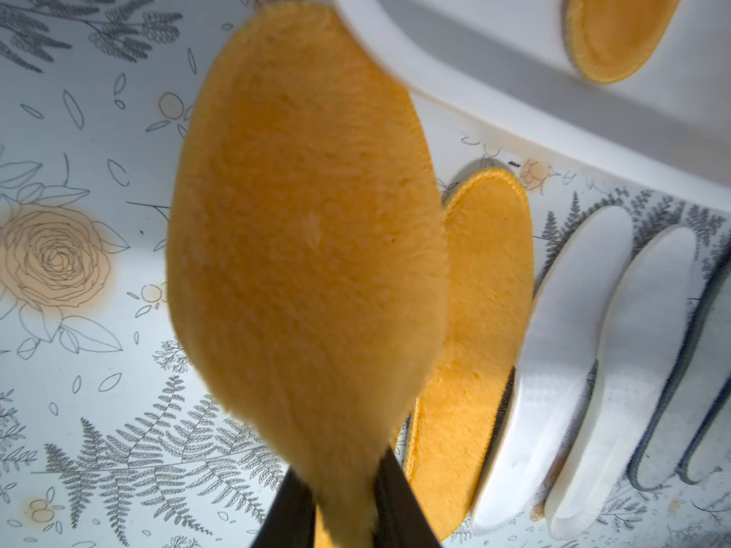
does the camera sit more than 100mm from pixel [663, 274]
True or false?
True
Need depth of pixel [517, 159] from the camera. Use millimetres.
Around 178mm
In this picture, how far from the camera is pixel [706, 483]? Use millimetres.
Around 338mm
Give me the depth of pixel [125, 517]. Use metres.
Around 0.156m
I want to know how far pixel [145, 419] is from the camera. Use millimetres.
Around 147mm
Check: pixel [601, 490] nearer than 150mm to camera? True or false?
False
